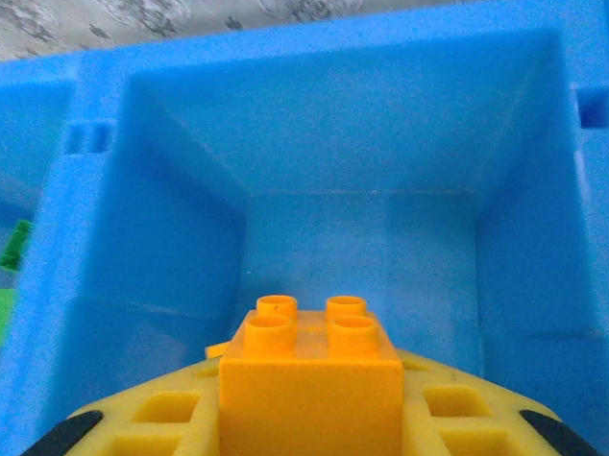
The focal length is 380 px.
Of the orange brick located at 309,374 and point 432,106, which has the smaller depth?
the orange brick located at 309,374
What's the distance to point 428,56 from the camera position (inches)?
4 inches
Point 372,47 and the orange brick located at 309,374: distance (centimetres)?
9 centimetres
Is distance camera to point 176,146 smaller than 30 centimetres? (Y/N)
Y
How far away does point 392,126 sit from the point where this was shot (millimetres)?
139 millimetres
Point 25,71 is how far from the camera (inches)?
6 inches
